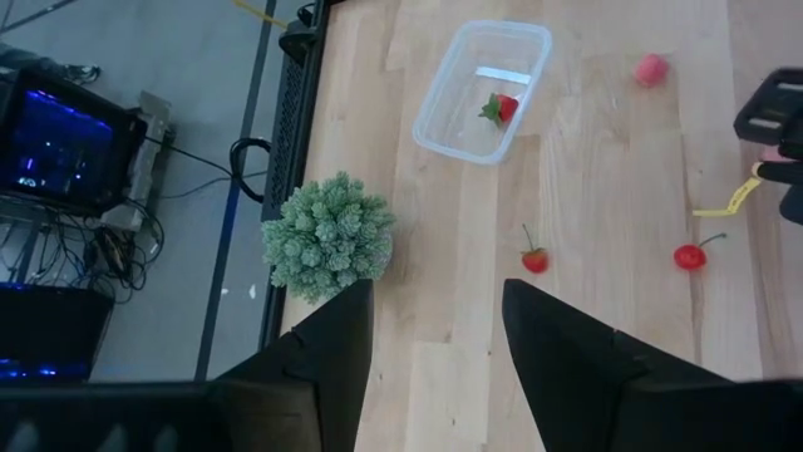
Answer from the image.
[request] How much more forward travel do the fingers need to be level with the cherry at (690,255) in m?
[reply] 0.245 meters
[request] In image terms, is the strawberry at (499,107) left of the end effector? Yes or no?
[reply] no
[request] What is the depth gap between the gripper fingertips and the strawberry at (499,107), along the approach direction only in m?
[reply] 0.404 meters
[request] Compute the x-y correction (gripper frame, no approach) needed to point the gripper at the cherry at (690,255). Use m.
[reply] right: 0.252 meters, down: 0.093 meters
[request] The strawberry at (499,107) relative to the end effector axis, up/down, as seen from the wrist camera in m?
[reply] up: 0.028 meters
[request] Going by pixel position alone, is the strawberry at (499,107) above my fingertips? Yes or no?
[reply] yes
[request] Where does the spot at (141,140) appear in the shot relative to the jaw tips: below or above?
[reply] above
